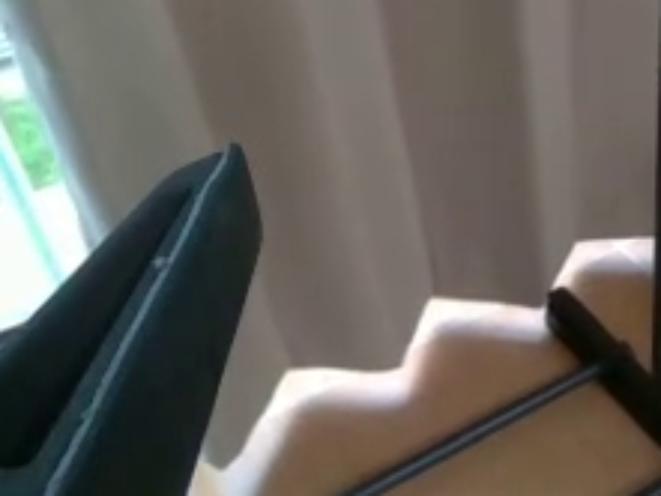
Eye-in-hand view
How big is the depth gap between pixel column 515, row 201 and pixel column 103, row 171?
~24.2 centimeters.
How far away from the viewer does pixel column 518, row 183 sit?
~97.1 centimeters.
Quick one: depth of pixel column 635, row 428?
~98.9 centimeters.
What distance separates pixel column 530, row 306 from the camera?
~110.3 centimeters.
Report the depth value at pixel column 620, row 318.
~111.9 centimeters.
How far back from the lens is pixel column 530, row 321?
~113.7 centimeters.
